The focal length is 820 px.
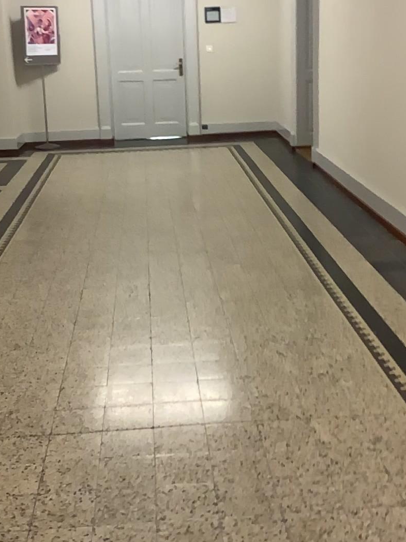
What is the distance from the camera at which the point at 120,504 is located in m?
2.79

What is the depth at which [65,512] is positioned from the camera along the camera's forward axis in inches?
108

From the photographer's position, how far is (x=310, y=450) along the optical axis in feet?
10.1

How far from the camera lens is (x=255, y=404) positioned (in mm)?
3458

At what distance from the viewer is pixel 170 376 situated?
12.2 ft

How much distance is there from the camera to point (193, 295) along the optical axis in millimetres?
4730

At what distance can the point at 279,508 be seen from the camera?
275 centimetres

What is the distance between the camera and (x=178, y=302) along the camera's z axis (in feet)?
15.2

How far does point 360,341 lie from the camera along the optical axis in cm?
404
